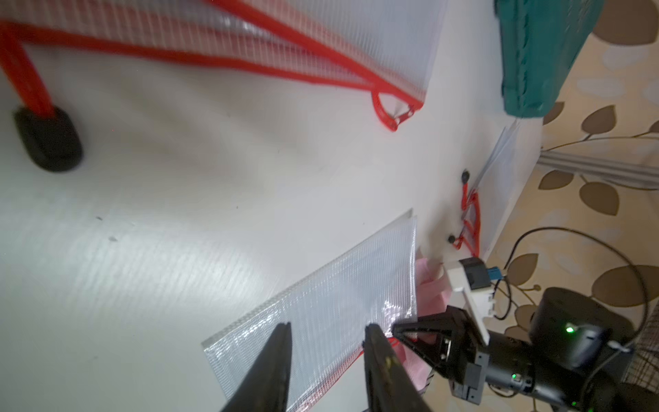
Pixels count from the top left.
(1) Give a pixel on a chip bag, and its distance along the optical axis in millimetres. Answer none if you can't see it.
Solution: none
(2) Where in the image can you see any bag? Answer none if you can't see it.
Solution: 338,302
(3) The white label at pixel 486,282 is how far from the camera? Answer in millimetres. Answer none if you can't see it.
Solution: none
